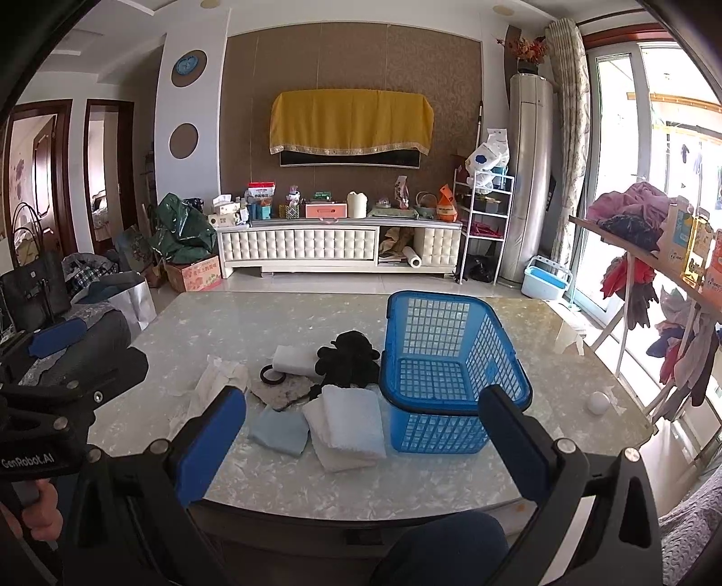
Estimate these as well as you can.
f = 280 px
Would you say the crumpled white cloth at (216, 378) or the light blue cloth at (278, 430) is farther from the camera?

the crumpled white cloth

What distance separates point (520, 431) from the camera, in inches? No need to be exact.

3in

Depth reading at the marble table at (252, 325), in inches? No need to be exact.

24in

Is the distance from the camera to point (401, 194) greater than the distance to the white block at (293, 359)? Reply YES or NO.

YES

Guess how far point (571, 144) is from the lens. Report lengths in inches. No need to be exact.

51in

